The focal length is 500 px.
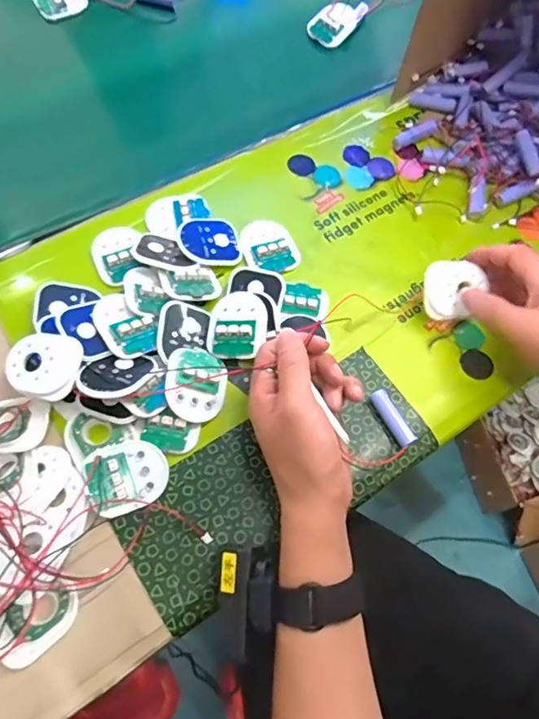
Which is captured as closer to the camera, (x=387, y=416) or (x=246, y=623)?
(x=246, y=623)

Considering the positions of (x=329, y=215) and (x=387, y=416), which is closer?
(x=387, y=416)

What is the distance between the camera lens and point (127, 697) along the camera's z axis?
91.4 cm

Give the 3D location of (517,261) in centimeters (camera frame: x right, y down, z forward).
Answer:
(19.8, -7.8, 39.9)

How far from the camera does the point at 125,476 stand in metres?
0.37

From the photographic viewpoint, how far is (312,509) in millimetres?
320

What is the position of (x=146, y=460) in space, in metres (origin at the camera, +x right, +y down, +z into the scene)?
(-0.091, 0.075, 0.374)

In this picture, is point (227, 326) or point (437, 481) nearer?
point (227, 326)

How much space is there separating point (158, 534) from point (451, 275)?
0.32m

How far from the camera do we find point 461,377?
43.4cm

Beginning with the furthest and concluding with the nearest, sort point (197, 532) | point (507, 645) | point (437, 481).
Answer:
point (437, 481)
point (507, 645)
point (197, 532)

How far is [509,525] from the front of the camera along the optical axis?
109.2 cm

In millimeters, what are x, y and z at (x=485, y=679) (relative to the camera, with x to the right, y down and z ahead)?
(190, 281, 433)

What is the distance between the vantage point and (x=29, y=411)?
382mm

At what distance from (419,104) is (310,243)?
237mm

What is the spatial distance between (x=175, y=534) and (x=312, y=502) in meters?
0.11

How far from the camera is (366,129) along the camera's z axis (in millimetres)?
548

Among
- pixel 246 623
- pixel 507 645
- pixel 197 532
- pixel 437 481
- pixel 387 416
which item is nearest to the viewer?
pixel 246 623

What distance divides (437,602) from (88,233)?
473mm

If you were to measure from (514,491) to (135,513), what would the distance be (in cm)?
95.6

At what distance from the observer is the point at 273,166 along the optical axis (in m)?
0.52

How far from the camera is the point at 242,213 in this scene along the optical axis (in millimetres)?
486

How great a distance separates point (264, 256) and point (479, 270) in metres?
0.19
